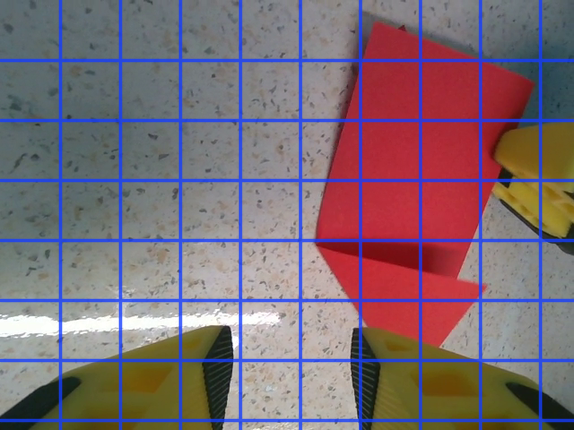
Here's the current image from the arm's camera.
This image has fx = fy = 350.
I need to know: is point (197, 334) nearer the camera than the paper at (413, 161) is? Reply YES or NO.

YES.

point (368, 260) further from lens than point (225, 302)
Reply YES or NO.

YES.

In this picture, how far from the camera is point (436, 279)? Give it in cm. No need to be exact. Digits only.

19

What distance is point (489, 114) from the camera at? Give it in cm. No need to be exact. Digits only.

17

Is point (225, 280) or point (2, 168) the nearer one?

point (2, 168)

